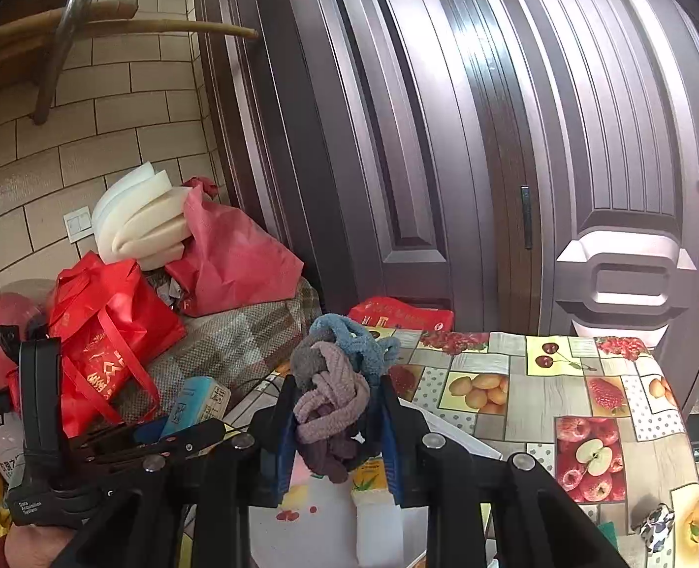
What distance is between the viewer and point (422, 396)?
19.77 inches

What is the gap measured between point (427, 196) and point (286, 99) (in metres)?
0.504

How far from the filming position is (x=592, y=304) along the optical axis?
666 mm

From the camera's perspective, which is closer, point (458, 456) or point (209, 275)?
point (458, 456)

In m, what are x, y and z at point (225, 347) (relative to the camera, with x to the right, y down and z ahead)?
(-0.284, 0.143, 0.646)

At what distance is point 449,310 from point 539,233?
412 millimetres

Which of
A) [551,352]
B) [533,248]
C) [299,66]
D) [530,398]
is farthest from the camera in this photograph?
[299,66]

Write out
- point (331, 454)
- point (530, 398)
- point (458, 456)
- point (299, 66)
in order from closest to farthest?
1. point (458, 456)
2. point (331, 454)
3. point (530, 398)
4. point (299, 66)

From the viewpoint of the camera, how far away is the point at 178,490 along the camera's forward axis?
0.055 meters

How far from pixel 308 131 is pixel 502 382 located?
2.778ft

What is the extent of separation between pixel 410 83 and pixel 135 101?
0.863 meters

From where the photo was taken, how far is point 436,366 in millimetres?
568

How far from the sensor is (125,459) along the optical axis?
0.124 metres

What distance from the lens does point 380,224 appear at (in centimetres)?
93.9

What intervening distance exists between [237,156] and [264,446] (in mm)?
941

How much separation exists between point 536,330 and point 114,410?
3.153ft

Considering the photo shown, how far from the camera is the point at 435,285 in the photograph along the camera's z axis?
0.923 m

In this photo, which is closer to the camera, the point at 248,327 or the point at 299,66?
the point at 248,327

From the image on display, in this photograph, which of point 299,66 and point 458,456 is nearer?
point 458,456

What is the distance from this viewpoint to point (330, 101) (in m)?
0.843

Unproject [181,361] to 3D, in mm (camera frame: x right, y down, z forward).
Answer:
(-353, 159, 552)

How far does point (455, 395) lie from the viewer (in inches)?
19.08

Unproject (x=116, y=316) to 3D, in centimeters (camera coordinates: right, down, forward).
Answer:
(-43.0, 5.3, 43.8)
